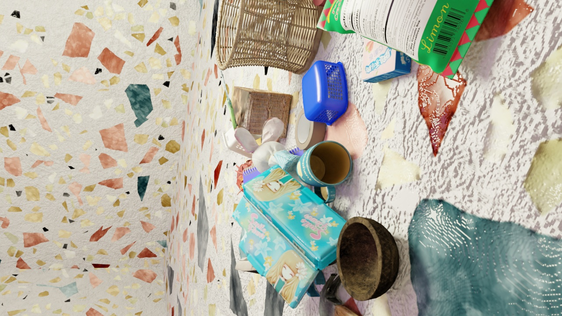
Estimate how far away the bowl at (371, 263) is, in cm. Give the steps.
Opposite edges: (364, 217), (364, 300)
Real size parallel to the image plane ≈ 12.6 cm
Size in pixels = 300 - 217 = 83 px
Focal length ≈ 400 px
Distance = focal length * real size / size in pixels = 400 * 12.6 / 83 = 60.7 cm
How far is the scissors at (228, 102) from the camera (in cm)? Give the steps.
Opposite edges: (222, 72), (235, 128)
Real size parallel to the image plane ≈ 14.4 cm
Size in pixels = sqrt((235 - 222)^2 + (128 - 72)^2) = 57 px
Distance = focal length * real size / size in pixels = 400 * 14.4 / 57 = 101.1 cm
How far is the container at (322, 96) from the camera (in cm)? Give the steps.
Opposite edges: (326, 61), (326, 124)
Real size parallel to the image plane ≈ 12.6 cm
Size in pixels = 124 - 61 = 63 px
Distance = focal length * real size / size in pixels = 400 * 12.6 / 63 = 80.0 cm
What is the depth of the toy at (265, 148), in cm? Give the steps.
Opposite edges: (238, 127), (249, 179)
Real size parallel to the image plane ≈ 12.0 cm
Size in pixels = sqrt((249 - 238)^2 + (179 - 127)^2) = 53 px
Distance = focal length * real size / size in pixels = 400 * 12.0 / 53 = 90.6 cm
